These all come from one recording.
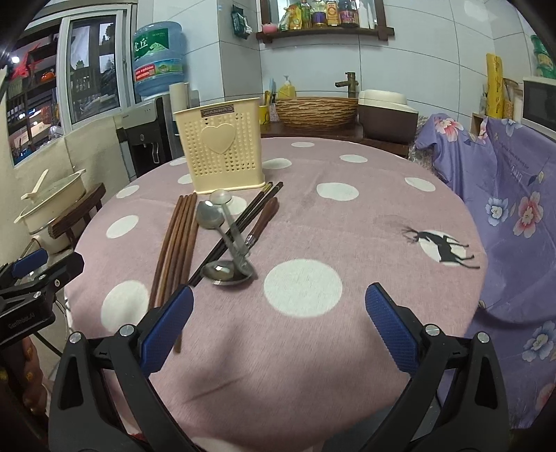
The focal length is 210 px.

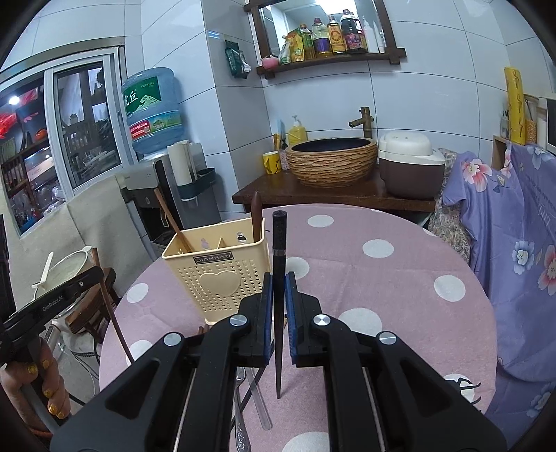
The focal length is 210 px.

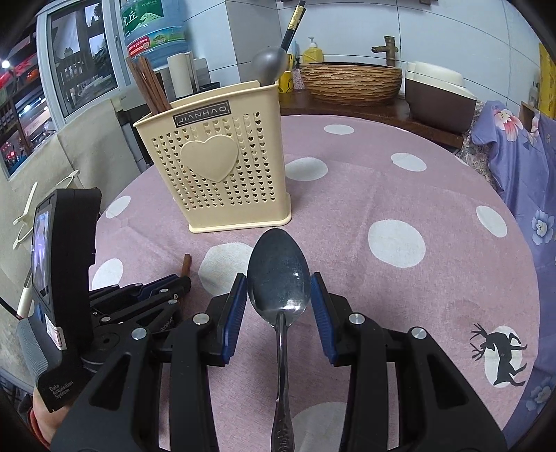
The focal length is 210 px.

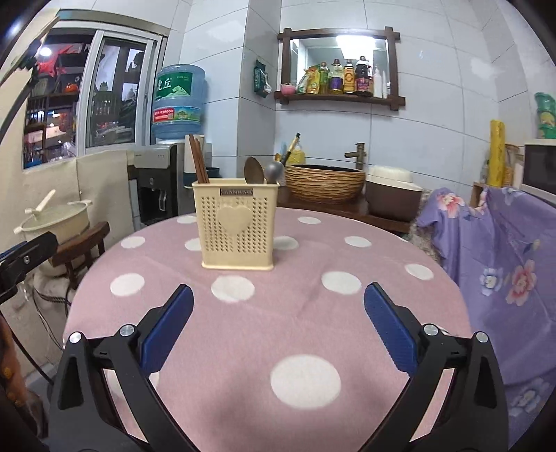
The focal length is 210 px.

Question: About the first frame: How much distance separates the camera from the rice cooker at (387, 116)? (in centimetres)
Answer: 58.7

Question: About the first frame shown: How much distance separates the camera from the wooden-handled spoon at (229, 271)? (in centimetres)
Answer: 19.0

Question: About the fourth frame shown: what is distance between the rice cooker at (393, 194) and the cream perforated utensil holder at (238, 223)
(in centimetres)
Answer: 57.5

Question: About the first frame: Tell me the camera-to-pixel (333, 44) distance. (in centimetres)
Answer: 83.4

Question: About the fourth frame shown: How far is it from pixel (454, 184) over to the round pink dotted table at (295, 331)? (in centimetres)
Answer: 126.2

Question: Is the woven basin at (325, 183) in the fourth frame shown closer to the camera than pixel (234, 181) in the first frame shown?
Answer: Nope.

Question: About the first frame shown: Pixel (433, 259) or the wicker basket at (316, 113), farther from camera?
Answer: wicker basket at (316, 113)

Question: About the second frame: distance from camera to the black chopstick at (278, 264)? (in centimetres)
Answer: 11.5

